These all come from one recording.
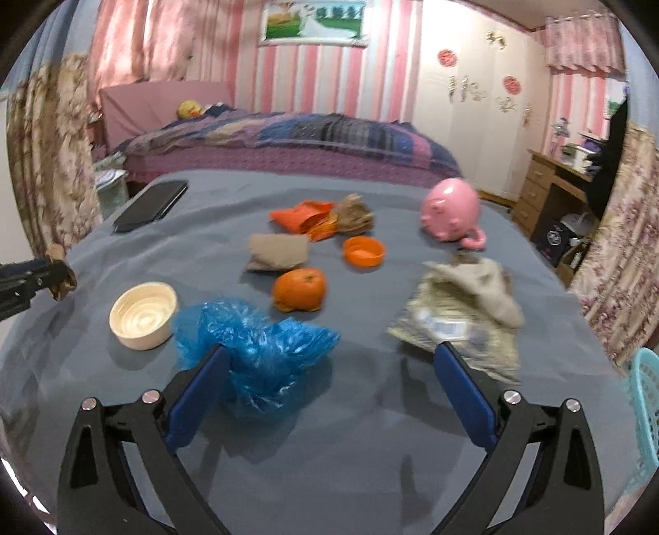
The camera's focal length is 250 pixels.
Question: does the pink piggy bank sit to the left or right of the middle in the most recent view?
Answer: right

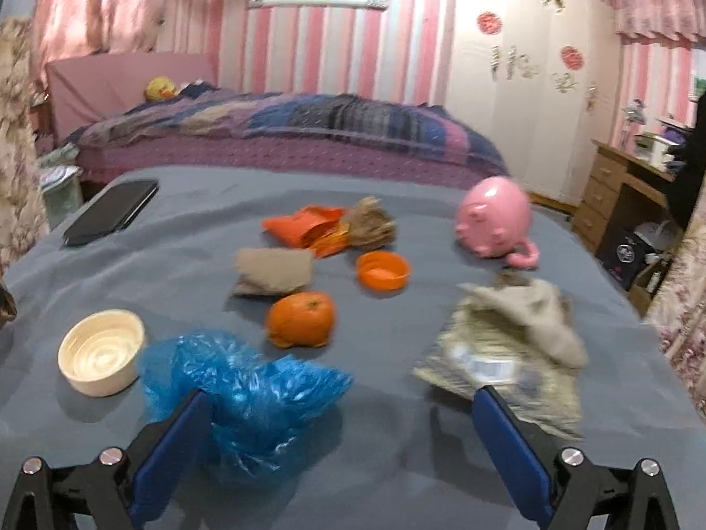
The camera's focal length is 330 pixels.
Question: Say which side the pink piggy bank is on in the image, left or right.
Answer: right

